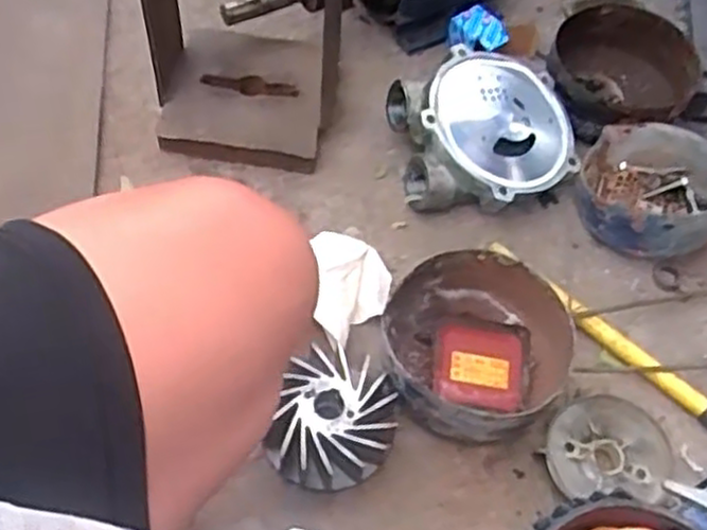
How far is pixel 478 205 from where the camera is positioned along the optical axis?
0.977 meters

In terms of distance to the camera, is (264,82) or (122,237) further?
(264,82)

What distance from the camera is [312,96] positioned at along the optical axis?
103.2 cm

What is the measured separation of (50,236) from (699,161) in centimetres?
84.1

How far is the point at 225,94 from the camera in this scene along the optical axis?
3.359 ft

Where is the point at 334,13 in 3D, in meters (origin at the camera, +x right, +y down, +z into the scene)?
(-0.023, -0.309, 0.972)

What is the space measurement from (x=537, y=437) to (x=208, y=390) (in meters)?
0.507

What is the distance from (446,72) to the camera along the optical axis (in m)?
0.969

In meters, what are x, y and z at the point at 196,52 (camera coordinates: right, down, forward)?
(-0.206, -0.279, 1.038)

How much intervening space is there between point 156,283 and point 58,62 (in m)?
0.749

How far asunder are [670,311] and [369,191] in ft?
1.283

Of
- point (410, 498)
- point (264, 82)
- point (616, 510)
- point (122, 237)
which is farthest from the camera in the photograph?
point (264, 82)

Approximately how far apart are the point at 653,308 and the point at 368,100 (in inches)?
17.92

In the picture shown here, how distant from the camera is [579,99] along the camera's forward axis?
1030 mm

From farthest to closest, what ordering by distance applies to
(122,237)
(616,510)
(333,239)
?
(333,239)
(616,510)
(122,237)

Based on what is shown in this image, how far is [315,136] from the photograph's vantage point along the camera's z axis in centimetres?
98.2

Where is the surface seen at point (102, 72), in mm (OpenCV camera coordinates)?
(-330, -252, 1035)

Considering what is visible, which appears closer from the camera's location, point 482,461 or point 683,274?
point 482,461

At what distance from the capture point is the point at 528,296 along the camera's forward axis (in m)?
0.871

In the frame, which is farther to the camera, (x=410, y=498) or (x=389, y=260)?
(x=389, y=260)

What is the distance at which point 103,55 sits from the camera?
1038mm

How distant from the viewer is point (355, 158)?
1.038 m

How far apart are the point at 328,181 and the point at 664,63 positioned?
50.7 centimetres
